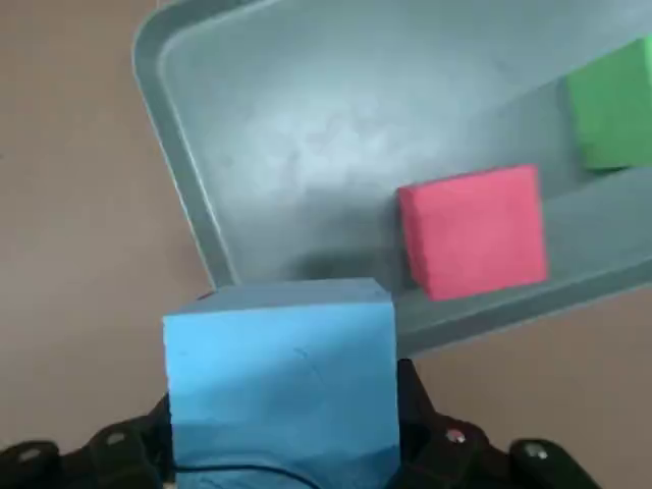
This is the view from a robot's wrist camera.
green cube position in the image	(613, 113)
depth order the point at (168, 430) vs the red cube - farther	red cube
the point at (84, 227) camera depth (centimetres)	26.4
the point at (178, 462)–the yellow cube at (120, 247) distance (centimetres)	can't see any yellow cube
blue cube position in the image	(280, 371)
